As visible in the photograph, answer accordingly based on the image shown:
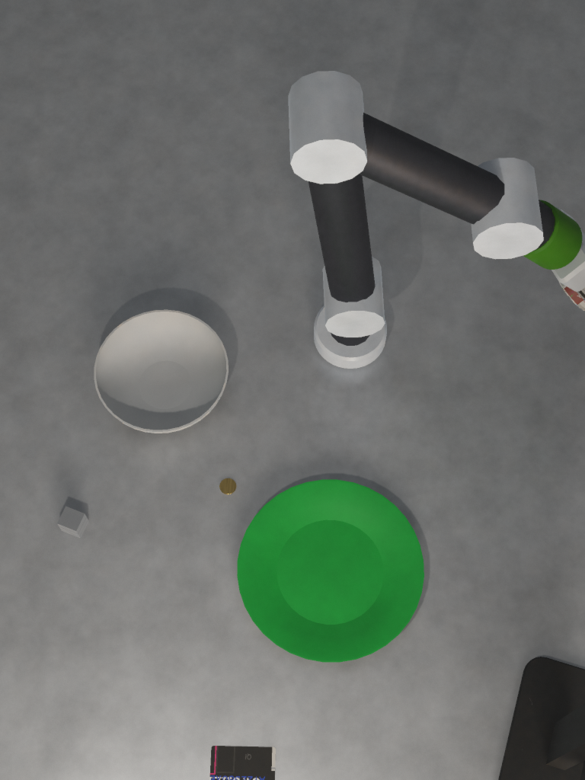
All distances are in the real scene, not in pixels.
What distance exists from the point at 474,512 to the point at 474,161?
61.0 centimetres

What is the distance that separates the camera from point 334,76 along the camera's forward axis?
1274mm

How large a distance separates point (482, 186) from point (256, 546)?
605mm

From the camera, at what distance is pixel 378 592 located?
161.7 cm

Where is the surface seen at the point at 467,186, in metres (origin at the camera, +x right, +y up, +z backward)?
(0.205, 0.238, -1.347)

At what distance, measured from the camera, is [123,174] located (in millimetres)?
1906

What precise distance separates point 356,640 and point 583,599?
1.070ft

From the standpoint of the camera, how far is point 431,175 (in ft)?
4.35

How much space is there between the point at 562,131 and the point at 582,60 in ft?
0.51

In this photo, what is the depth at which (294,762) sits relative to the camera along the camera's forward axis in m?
1.53

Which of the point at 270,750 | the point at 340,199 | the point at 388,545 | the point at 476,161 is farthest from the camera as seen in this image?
the point at 476,161

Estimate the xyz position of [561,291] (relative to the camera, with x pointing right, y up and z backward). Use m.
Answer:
(0.423, 0.155, -1.814)

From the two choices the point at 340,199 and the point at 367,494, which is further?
the point at 367,494

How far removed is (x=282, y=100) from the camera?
1.97 m

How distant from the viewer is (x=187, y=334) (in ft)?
5.76

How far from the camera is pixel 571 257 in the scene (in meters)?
1.49

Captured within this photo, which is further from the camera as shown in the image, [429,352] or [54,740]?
[429,352]
